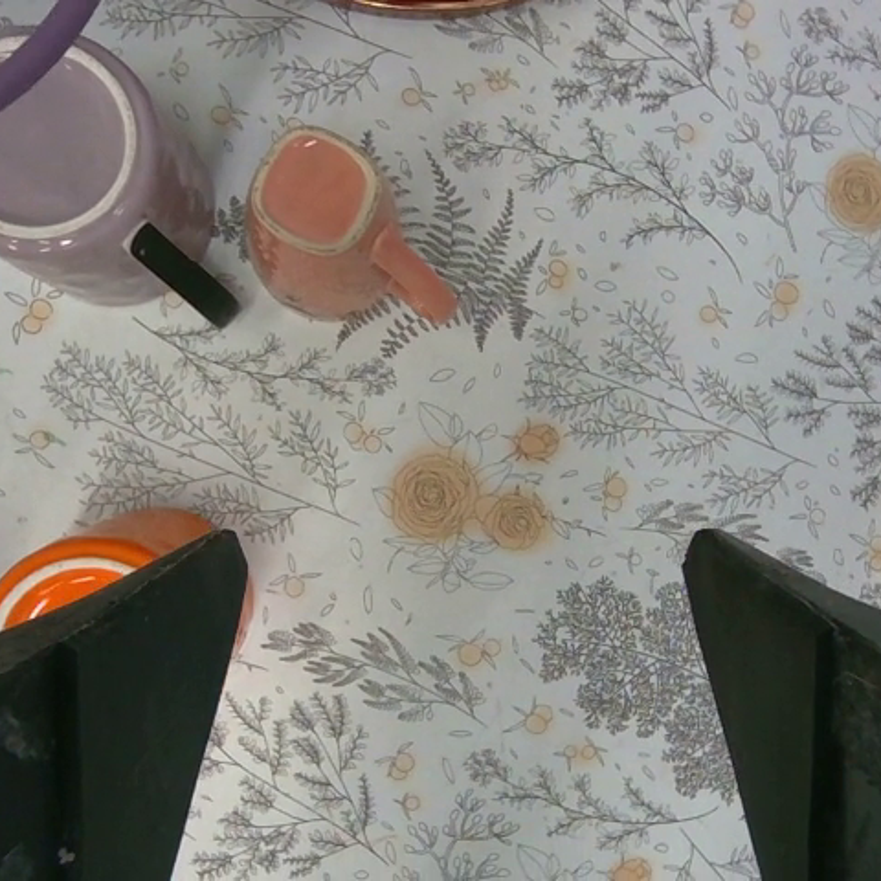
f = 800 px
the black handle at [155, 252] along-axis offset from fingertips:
0.163 meters
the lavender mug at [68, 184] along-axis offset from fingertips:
0.165 meters
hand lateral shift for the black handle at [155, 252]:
0.116 meters left
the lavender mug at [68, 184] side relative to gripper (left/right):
left
